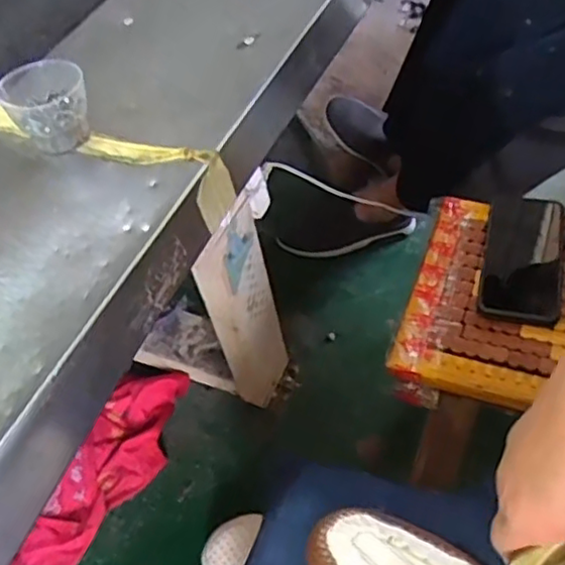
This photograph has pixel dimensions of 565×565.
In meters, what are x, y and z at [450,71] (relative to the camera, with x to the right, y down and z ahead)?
(0.237, -0.298, 0.906)

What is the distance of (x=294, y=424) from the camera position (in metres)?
1.114

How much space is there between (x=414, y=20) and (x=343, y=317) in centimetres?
94.0

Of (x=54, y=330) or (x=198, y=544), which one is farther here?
(x=198, y=544)

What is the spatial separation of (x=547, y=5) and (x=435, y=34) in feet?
0.525

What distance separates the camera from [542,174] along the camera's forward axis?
3.357ft

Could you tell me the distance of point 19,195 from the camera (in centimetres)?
49.1

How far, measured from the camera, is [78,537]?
104.6 cm

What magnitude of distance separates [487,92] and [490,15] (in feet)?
0.462

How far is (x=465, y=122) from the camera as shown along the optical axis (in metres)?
0.960

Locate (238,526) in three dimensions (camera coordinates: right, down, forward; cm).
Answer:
(-6.3, 35.3, 95.8)

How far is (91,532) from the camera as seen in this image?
1.049 metres

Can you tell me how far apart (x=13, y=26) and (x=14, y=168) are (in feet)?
0.996

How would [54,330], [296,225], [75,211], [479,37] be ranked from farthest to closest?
[296,225]
[479,37]
[75,211]
[54,330]

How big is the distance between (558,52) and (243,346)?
585 mm

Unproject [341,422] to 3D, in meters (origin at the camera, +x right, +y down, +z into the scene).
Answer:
(0.101, 0.238, 1.117)

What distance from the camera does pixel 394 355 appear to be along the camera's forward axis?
0.647 meters

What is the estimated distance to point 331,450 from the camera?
1096 millimetres

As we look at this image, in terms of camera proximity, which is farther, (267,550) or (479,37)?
(479,37)

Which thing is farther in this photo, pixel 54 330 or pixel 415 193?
pixel 415 193

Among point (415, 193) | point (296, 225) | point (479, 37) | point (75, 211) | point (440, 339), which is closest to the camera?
point (75, 211)

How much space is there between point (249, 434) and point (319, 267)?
38.4 centimetres

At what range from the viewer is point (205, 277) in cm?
84.1
